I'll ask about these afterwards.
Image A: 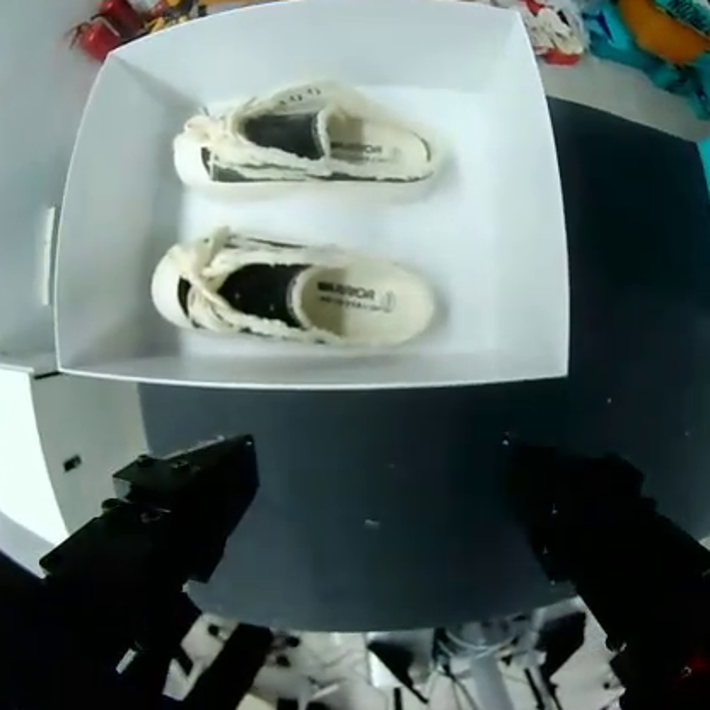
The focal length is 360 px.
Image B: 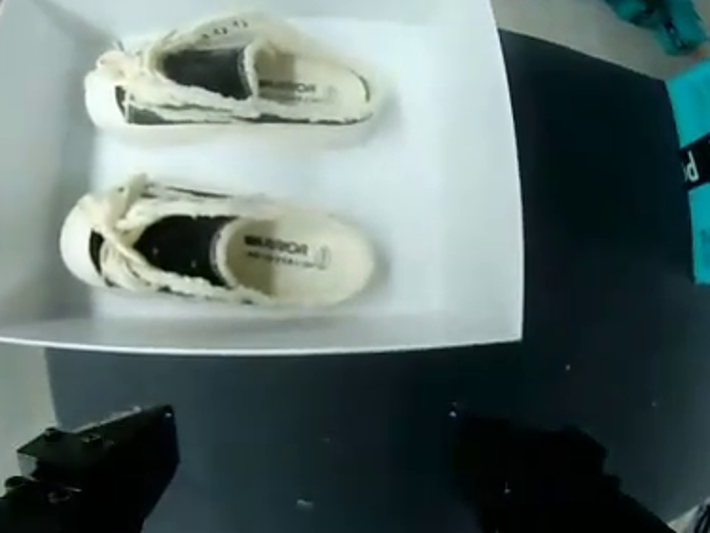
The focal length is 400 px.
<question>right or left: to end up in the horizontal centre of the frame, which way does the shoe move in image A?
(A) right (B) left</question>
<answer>A</answer>
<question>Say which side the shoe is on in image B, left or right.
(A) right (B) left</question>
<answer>B</answer>
